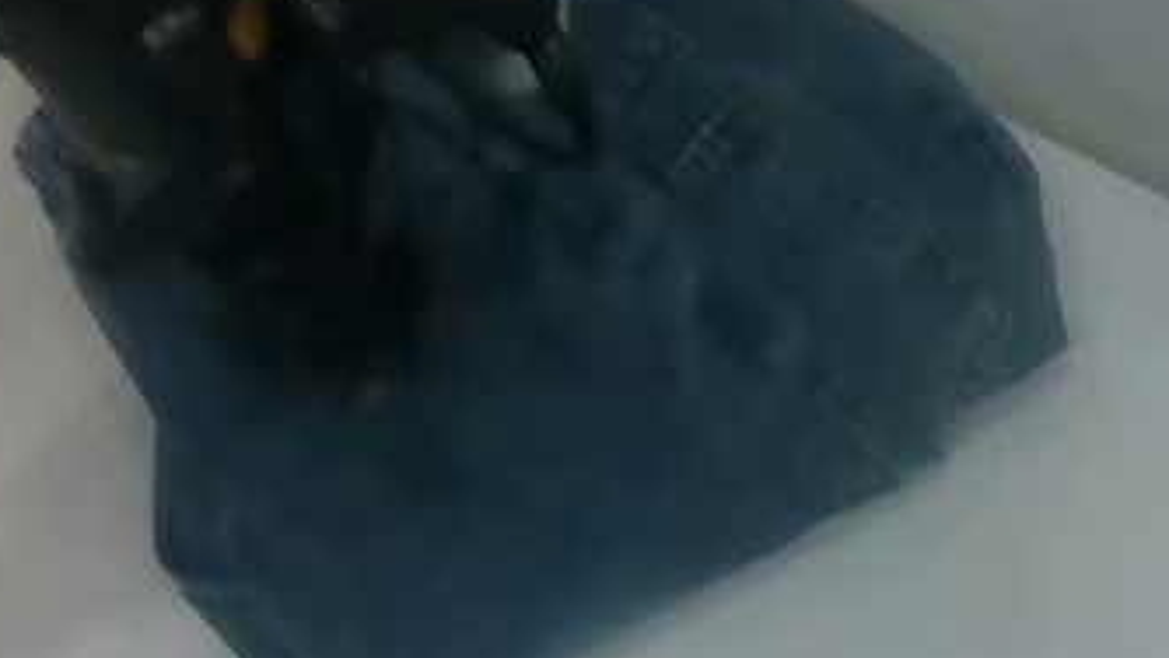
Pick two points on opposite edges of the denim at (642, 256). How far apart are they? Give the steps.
Actual size ≈ 29.7 cm
Edges: (207, 622), (902, 39)
Size in the image = √((902 - 207)² + (622 - 39)²) = 907 px
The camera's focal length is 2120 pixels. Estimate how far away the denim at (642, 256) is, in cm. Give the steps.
Distance from the camera = focal length × actual size / size in the image = 2120 × 29.7 / 907 = 69.4 cm
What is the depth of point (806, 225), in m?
0.67
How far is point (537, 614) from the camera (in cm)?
63.8
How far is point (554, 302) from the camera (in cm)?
65.5
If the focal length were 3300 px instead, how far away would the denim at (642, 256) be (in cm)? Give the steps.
Distance from the camera = focal length × actual size / size in the image = 3300 × 29.7 / 907 = 108.1 cm
